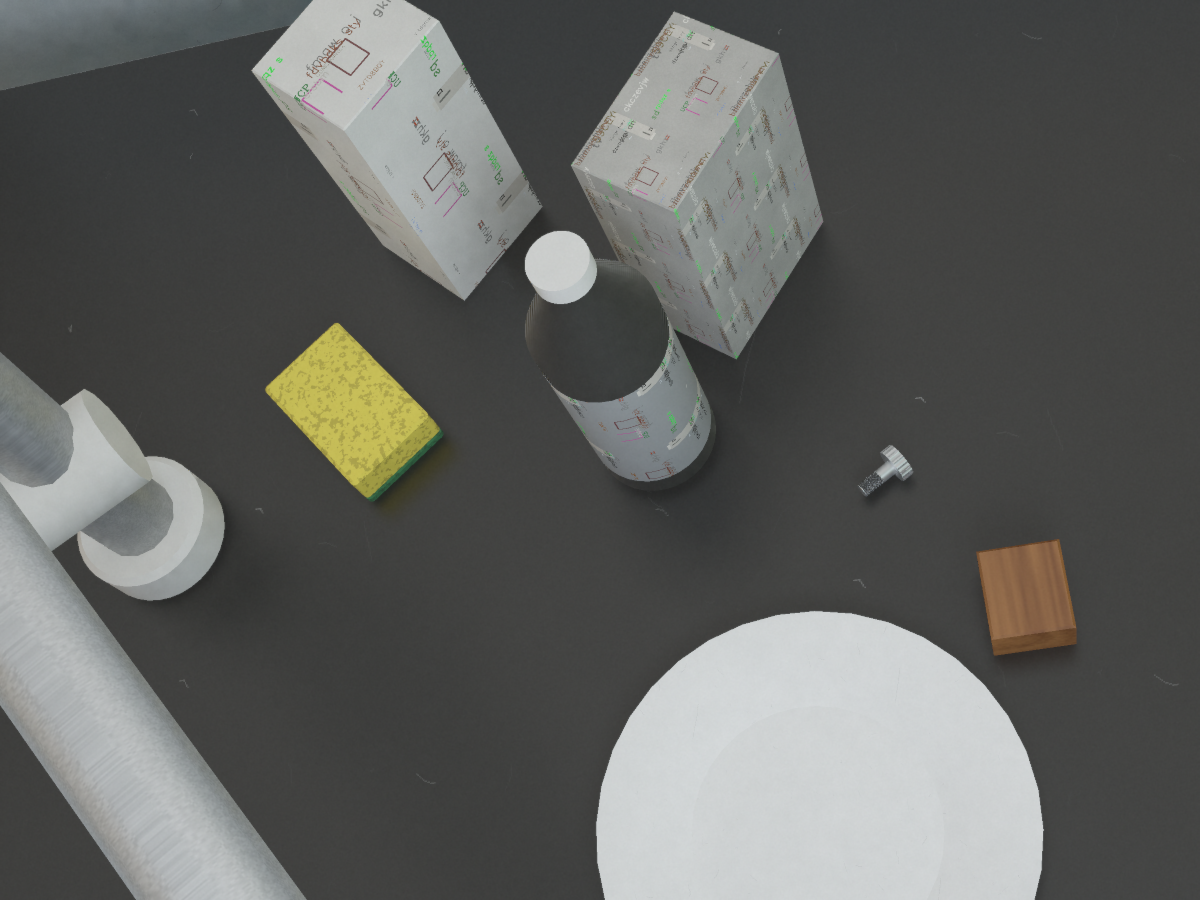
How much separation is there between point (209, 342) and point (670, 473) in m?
0.31

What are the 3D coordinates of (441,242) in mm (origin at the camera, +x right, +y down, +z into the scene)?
(-88, -115, 976)

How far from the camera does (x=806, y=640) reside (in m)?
0.89

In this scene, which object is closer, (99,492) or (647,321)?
(647,321)

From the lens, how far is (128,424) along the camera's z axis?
41.49 inches

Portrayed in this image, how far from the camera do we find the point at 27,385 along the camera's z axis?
0.86 m

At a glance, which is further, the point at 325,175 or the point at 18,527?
the point at 325,175

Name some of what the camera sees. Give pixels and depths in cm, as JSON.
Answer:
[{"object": "sponge", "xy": [354, 412], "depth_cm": 98.4}]

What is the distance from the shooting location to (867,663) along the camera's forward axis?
0.88 m

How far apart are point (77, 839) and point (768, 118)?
0.54m

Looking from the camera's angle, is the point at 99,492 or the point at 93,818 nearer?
the point at 93,818

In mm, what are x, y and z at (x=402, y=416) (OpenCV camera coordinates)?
(-110, -19, 975)

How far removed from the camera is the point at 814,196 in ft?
3.15

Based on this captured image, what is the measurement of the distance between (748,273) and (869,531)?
0.15 meters

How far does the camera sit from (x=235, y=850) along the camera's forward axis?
1.926ft

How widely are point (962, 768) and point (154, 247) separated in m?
0.59

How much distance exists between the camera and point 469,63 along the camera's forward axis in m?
1.09

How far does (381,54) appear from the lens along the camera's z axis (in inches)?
34.19
